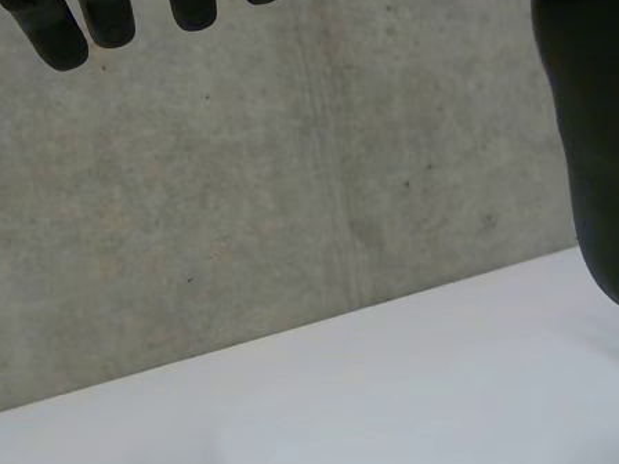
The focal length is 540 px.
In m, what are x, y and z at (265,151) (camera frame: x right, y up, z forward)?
(-0.055, 0.101, 0.671)

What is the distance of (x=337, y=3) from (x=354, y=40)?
50 mm

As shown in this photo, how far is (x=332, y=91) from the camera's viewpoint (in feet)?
2.22

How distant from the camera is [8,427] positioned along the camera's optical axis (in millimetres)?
611

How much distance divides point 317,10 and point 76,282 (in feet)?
1.45

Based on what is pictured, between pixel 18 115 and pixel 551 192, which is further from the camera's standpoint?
pixel 551 192

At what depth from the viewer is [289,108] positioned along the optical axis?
668mm

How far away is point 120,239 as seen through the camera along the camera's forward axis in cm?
64.6

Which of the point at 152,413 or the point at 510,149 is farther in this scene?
the point at 510,149

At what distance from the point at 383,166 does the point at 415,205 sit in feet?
0.23

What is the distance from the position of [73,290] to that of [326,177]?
34.2 centimetres

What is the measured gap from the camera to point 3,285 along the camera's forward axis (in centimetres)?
62.0

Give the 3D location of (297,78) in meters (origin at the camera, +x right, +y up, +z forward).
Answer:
(-0.015, 0.191, 0.662)

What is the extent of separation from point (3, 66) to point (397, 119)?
0.48m

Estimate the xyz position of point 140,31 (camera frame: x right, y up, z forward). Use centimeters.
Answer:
(-19.5, 23.2, 60.2)

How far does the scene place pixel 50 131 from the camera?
59.9cm

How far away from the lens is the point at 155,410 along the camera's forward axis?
596 millimetres

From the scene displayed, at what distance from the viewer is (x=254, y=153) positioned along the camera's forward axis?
2.190 feet

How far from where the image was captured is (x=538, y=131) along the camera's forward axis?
0.77 meters

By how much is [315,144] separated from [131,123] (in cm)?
22.6

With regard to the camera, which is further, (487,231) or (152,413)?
(487,231)
